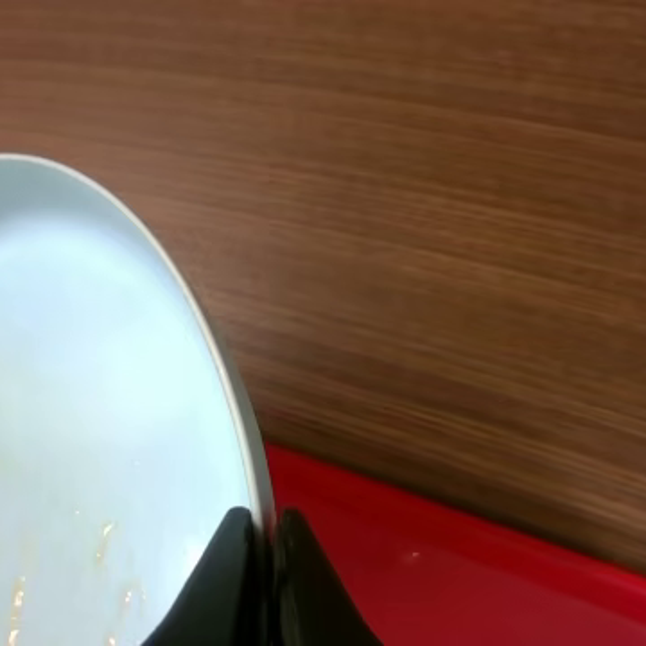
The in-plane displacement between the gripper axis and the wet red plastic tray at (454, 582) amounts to 7.0 centimeters right and 10.5 centimeters down.
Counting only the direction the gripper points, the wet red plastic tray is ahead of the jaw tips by 8.3 centimeters.
